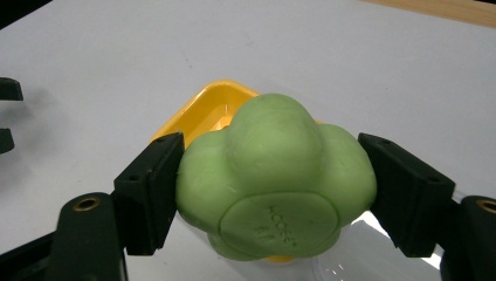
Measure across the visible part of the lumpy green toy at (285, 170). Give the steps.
Real size ≈ 5.5 cm
Endpoints: (211, 244), (330, 126)
Size in the image = √((330 - 211)² + (244 - 126)²) = 168 px
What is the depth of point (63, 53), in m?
0.33
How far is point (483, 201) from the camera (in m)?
0.06
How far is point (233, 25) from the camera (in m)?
0.31
